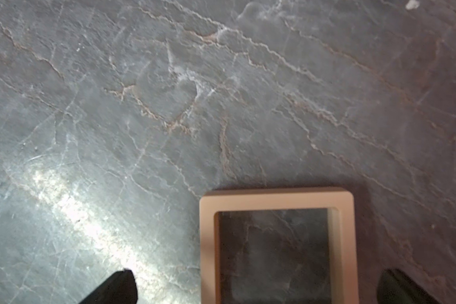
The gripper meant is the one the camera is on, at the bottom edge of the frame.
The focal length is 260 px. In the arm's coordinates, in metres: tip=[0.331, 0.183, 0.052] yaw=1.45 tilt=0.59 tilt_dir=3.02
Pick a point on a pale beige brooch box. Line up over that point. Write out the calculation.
Pale beige brooch box: pixel (278, 278)
Where the gripper would land: (253, 252)
Offset right in the image ≈ 0.012 m
Offset up in the image ≈ -0.012 m
Image right, in the arm's axes = (cos(yaw), sin(yaw)) = (cos(1.45), sin(1.45)) = (0.121, 0.993)
Image up, in the arm's axes = (-sin(yaw), cos(yaw)) = (-0.993, 0.121)
Move = offset right * image right + offset up * image up = 0.012 * (0.121, 0.993) + (-0.012) * (-0.993, 0.121) = (0.013, 0.010) m
Goal = tip + move = (0.331, 0.183) + (0.013, 0.010) = (0.344, 0.193) m
Length of the move = sqrt(0.013^2 + 0.010^2) = 0.016 m
Lined up before the move (within 0.02 m)? 0.016 < 0.02, so yes
